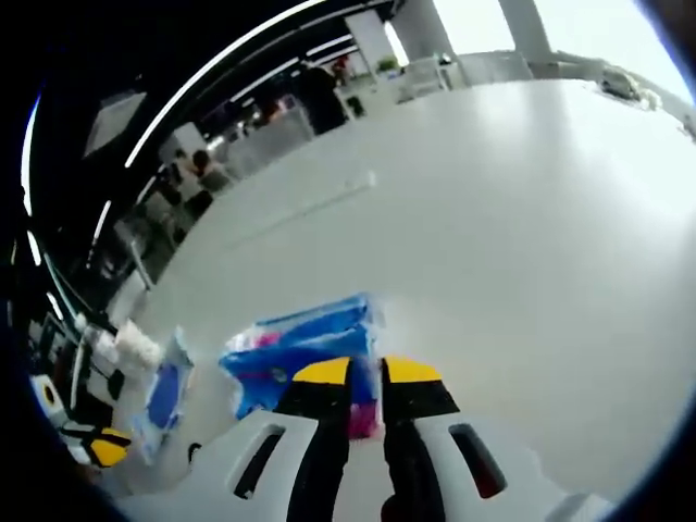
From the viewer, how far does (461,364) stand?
0.400 ft

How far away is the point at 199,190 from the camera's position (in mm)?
2503

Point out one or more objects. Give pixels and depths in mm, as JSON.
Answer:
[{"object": "blue tissue pack", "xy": [303, 346], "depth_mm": 143}, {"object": "white worktop", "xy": [522, 251], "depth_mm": 154}]

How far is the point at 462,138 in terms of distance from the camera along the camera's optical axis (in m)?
0.33

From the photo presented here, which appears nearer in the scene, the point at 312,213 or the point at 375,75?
the point at 312,213

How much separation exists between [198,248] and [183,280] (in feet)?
0.40

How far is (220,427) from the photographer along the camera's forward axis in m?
0.14

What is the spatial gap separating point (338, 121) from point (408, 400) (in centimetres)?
277.5

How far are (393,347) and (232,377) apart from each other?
0.542 feet

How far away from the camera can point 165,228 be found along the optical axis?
116.90 inches

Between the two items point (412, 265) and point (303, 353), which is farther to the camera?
point (412, 265)

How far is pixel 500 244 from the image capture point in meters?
0.17

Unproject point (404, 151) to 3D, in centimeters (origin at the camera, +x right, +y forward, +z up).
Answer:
(8.0, 37.1, 18.1)

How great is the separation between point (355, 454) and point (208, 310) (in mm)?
290

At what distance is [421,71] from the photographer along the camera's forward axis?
7.070 feet

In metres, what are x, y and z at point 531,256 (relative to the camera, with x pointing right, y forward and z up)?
(0.138, 0.148, -0.001)

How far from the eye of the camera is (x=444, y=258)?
18.5 centimetres

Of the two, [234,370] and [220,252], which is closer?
[234,370]
